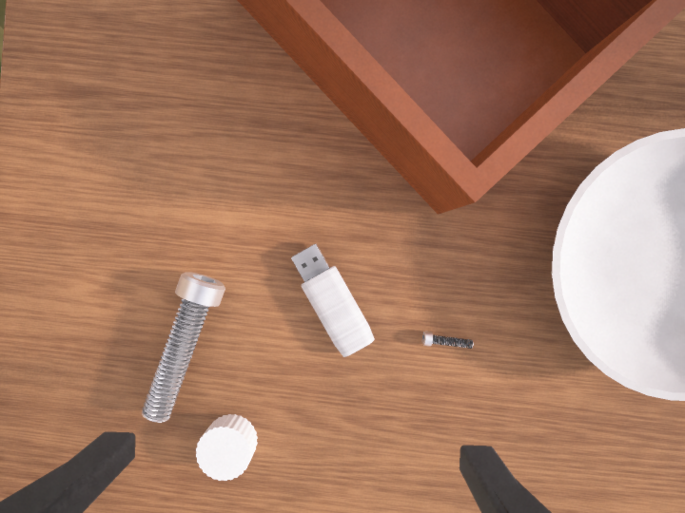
Q: Relative to the gripper, how far over to the left or right is the USB stick?
A: right by 8mm
Q: How much left-right adjustment before the fingers are lined up with the cap?
Options: left by 35mm | right by 35mm
A: left by 35mm
Q: Along the approach direction, how far is the bolt seen at <181, 342> past the fingertips?
Options: 58mm | 30mm | 112mm | 215mm
A: 58mm
Q: How should the TCP move, along its own three axes, to reach the bolt seen at <445, 340>?
Options: left by 56mm, then up by 16mm, then forward by 65mm | right by 56mm, then up by 16mm, then forward by 65mm
A: right by 56mm, then up by 16mm, then forward by 65mm
Q: Please give the horizontal and the vertical move that line up the jaws with the bolt seen at <181, 342>.
Options: left by 53mm, then up by 17mm | right by 53mm, then up by 17mm
A: left by 53mm, then up by 17mm
Q: Work out how far the gripper fingertips are from the bowl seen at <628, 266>.
Options: 154mm | 77mm
A: 154mm
Q: I need to know whether the surface at <146, 82> is less than 300mm from the hand's fingertips.
Options: Yes | No
A: Yes
Q: If the end effector travels 32mm straight along where it's pointed, does it stop short of the surface at <298, 201>?
Options: Yes | No
A: Yes
